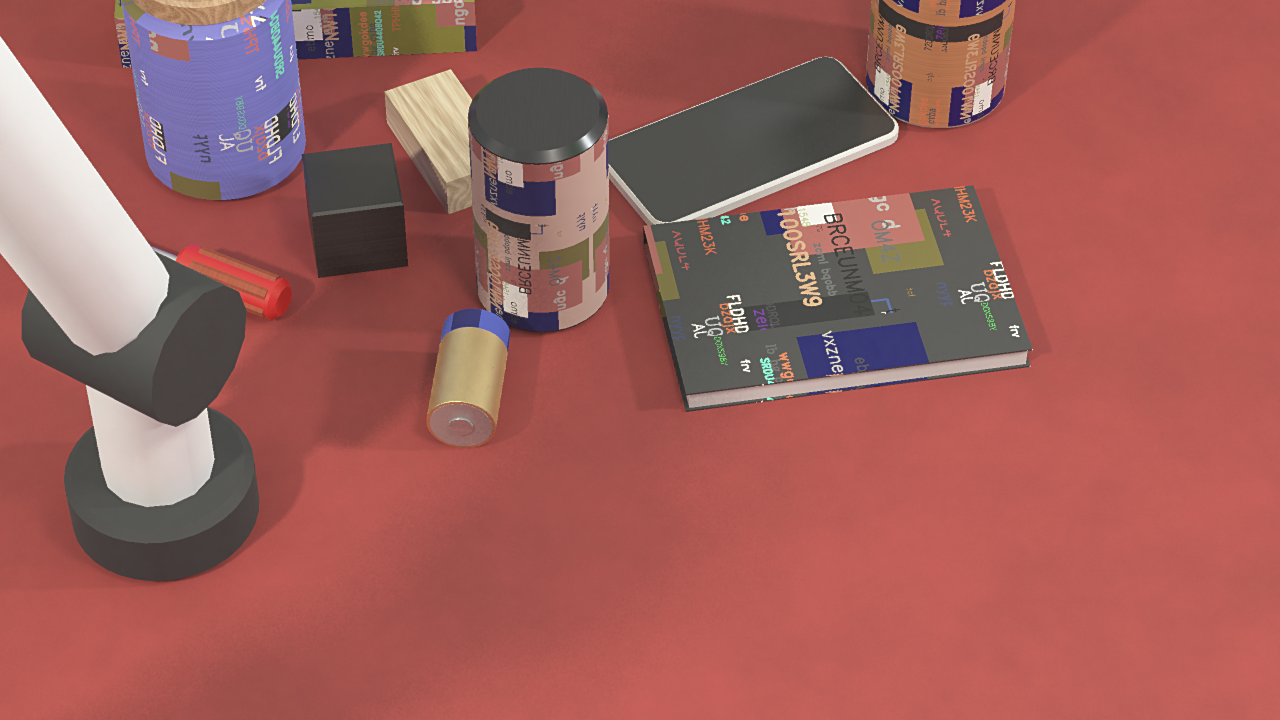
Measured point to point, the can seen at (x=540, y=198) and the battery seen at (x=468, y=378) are 0.3ft apart.
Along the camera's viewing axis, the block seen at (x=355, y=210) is 5.0ft out.
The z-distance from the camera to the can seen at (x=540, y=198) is 4.7ft.
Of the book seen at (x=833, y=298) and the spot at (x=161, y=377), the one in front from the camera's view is the spot at (x=161, y=377).
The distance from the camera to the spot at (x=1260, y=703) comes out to 4.5ft.
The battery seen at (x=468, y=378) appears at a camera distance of 4.8ft.
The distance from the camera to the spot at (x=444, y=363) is 4.8ft.
